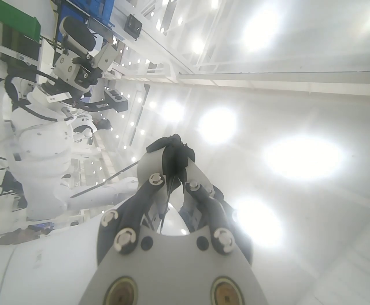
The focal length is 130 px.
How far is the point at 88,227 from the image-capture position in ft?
1.179

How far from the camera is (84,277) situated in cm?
27.8

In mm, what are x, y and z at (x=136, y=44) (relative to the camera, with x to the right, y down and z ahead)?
(-855, -2190, 2651)

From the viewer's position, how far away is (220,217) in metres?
0.072

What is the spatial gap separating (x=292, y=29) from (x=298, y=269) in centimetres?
371.6

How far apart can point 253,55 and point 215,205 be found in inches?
130.19

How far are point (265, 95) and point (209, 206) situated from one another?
287.8cm

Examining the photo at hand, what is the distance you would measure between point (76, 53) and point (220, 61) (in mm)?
3552

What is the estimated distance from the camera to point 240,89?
254.6 cm

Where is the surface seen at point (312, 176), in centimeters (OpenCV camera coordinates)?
(182.9, 34.0, 175.0)

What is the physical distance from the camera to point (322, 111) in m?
1.843

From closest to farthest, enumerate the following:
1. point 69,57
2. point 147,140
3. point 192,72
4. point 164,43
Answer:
point 69,57
point 164,43
point 192,72
point 147,140

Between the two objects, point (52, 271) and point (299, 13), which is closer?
point (52, 271)

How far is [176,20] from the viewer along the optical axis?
4.233 m

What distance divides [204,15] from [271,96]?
310.7cm

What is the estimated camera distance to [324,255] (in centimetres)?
160.5

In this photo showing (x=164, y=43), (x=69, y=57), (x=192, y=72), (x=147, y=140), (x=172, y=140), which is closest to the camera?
(x=172, y=140)

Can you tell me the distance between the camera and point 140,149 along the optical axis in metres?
5.405

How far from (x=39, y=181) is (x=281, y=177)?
262.6cm

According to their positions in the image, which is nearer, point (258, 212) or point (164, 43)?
point (258, 212)

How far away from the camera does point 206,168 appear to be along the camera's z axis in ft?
10.158

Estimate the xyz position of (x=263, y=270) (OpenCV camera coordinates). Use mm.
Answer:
(1309, 1828, 1988)

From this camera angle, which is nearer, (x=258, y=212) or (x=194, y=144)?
(x=258, y=212)
